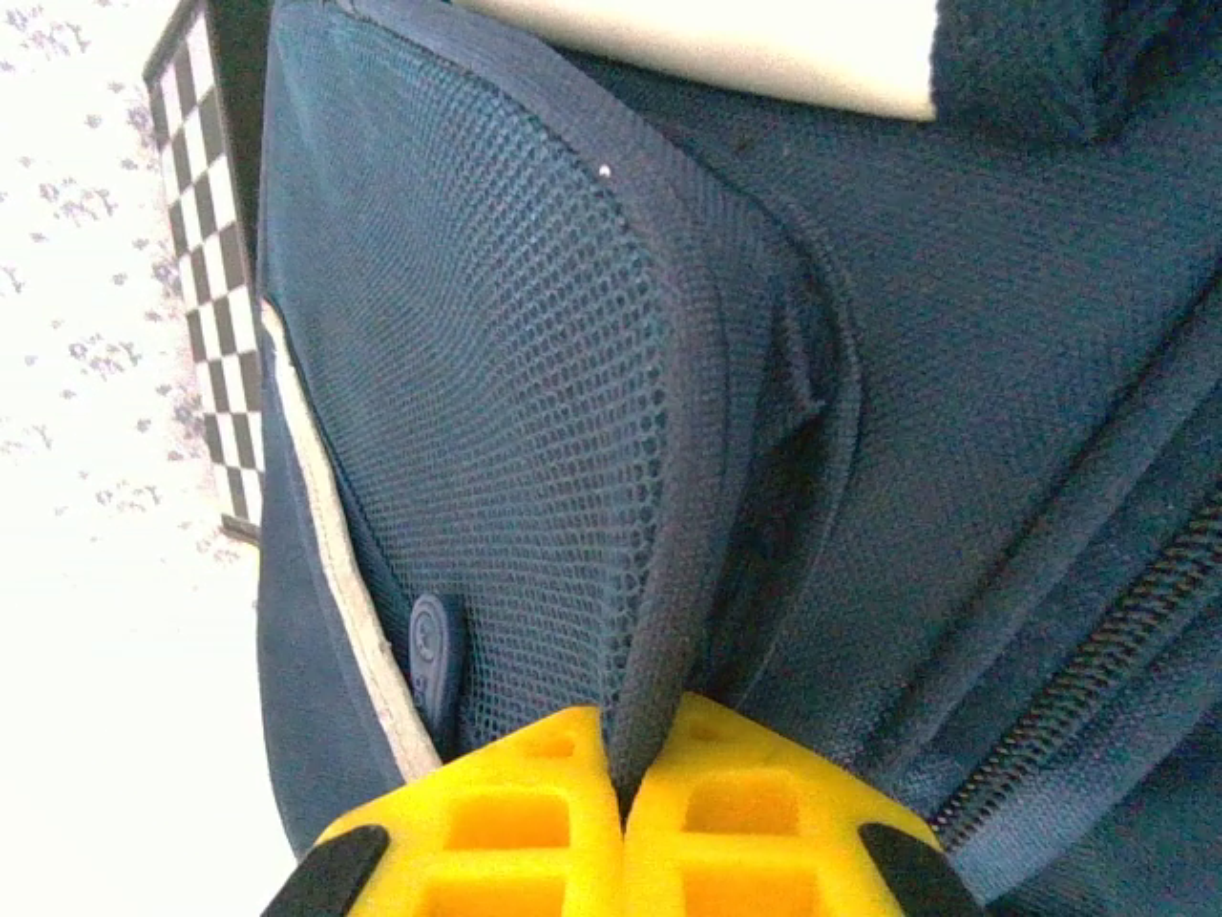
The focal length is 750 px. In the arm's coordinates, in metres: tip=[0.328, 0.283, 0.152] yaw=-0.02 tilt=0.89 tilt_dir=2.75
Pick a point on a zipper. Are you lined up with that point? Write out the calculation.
Zipper: pixel (1041, 734)
Where the gripper would land if it went straight down: (622, 741)
Offset right in the picture ≈ 0.036 m
Offset up in the picture ≈ 0.003 m
Picture right, in the arm's axes = (cos(yaw), sin(yaw)) = (cos(-0.02), sin(-0.02)) = (1.000, -0.020)
Picture up, in the arm's axes = (-sin(yaw), cos(yaw)) = (0.020, 1.000)
Move = offset right × picture right + offset up × picture up = 0.036 × (1.000, -0.020) + 0.003 × (0.020, 1.000) = (0.036, 0.002) m
Target = tip + move = (0.328, 0.283) + (0.036, 0.002) = (0.364, 0.285) m
Distance to move = √(0.036² + 0.002²) = 0.036 m
Lined up (within 0.02 m)? 0.036 ≥ 0.02, so no
